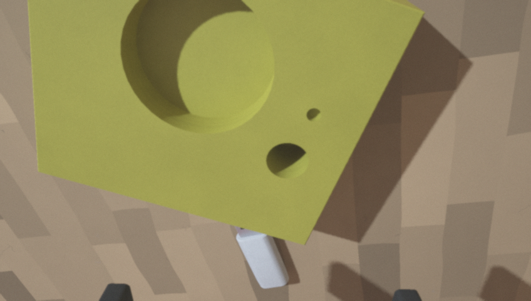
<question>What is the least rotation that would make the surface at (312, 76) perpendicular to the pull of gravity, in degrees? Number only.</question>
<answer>0</answer>
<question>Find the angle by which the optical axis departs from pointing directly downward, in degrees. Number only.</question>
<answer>32</answer>
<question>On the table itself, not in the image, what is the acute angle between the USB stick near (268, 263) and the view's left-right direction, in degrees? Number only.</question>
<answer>72</answer>
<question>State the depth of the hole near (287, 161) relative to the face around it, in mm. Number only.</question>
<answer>23</answer>
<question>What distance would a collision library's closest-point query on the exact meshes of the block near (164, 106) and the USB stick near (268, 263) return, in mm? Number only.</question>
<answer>10</answer>
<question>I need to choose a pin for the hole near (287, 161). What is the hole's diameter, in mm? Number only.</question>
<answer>15</answer>
